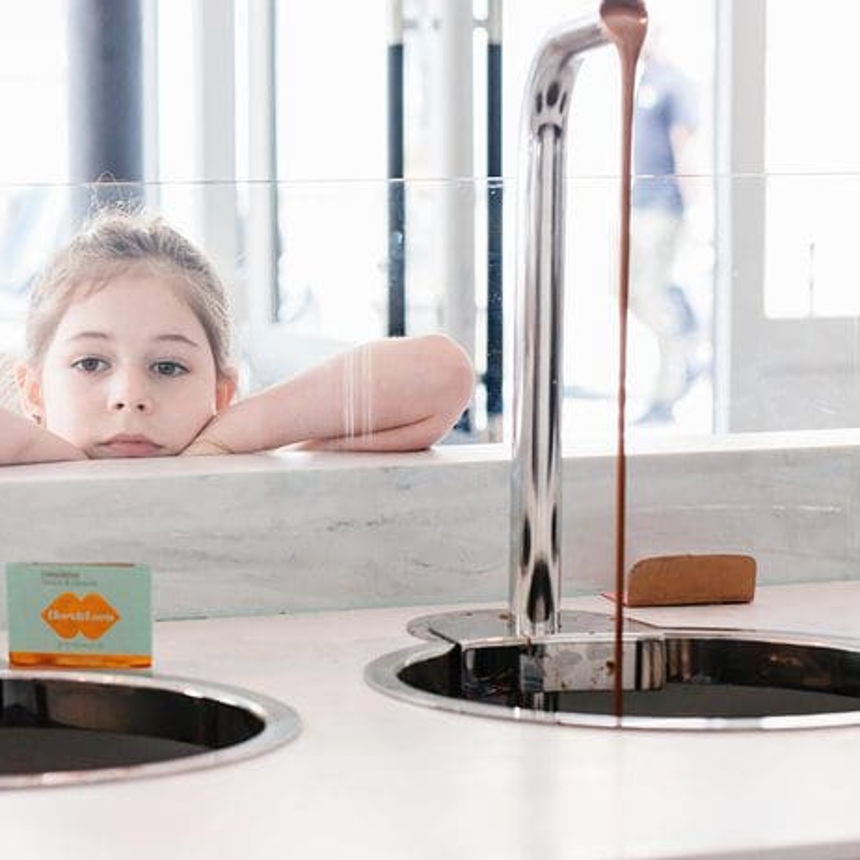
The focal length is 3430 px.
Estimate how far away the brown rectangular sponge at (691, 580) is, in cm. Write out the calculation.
Edges: (627, 581), (757, 579)
Actual size ≈ 8.7 cm
Size in the image = √((757 − 627)² + (581 − 579)²) = 130 px
Depth = focal length × actual size ÷ size in the image = 3430 × 8.7 ÷ 130 = 229.5 cm
